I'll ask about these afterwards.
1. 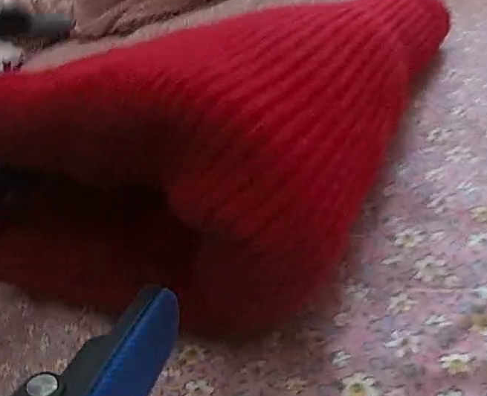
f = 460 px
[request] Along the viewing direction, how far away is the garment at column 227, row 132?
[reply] 5.0 inches.
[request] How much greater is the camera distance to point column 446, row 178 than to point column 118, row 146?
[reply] 1.7 inches.
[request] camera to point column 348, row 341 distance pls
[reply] 6.0 inches.
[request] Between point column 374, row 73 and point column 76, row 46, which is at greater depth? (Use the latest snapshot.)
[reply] Point column 76, row 46.
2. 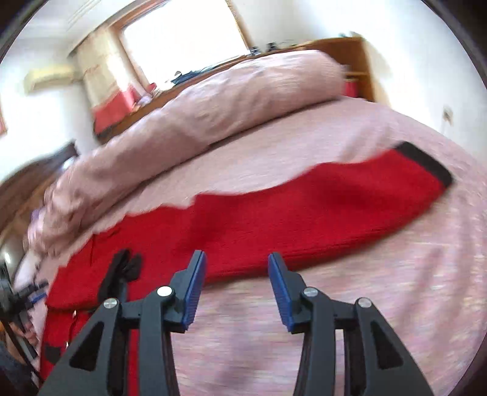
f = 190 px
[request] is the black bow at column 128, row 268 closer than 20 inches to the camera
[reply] Yes.
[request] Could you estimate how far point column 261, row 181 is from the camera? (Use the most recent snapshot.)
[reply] 11.0 inches.
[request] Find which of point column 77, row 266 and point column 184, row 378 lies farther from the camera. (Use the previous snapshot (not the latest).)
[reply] Point column 77, row 266.
